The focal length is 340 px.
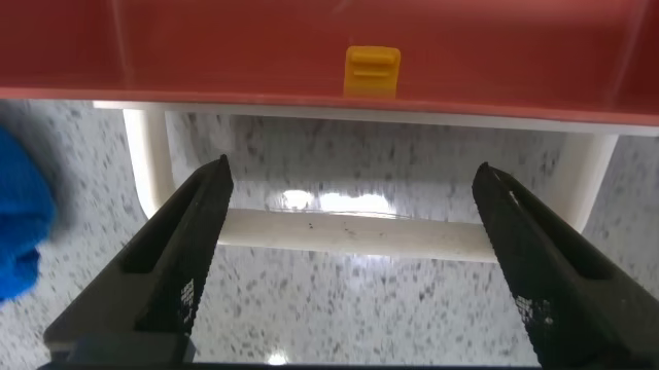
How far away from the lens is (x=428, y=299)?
0.168m

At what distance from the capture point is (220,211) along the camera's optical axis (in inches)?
4.48

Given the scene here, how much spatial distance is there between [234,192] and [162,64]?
0.061 meters

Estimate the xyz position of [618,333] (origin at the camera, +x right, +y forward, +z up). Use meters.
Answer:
(0.055, 0.062, -0.027)

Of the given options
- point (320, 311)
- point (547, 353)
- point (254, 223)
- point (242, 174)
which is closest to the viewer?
point (547, 353)

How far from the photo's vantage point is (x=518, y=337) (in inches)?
6.85

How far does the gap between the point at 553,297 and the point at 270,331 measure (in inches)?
5.58

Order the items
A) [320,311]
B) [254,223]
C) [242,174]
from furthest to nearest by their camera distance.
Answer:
[320,311], [242,174], [254,223]

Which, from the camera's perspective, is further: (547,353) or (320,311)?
(320,311)

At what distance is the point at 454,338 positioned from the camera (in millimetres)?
176

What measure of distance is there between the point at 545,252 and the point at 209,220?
92 millimetres

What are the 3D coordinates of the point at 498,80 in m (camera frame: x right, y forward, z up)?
(0.070, 0.135, 0.044)

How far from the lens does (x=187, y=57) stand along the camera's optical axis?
0.135m

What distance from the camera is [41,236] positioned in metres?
0.138

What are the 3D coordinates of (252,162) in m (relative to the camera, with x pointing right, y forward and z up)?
(-0.033, 0.147, 0.011)

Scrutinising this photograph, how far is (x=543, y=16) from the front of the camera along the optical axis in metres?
0.126

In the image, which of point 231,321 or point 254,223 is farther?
point 231,321

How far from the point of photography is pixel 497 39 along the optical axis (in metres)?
0.130

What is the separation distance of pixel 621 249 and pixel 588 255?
4.10 inches

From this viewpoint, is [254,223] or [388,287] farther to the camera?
[388,287]

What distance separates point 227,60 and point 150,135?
0.043 metres

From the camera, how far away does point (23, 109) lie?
0.143 metres

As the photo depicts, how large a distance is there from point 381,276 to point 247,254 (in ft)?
0.219
